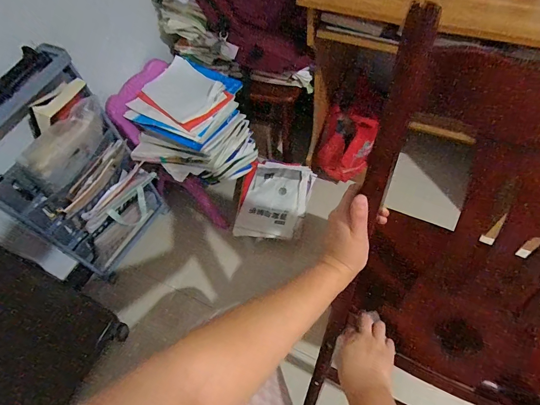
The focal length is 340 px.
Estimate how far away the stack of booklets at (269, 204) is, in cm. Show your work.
Endpoints: (283, 164), (266, 238)
Physical size ≈ 28.9 cm
Size in the image = sqrt((283 - 266)^2 + (238 - 164)^2) = 76 px
Depth = focal length * physical size / size in the image = 340 * 28.9 / 76 = 129.3 cm
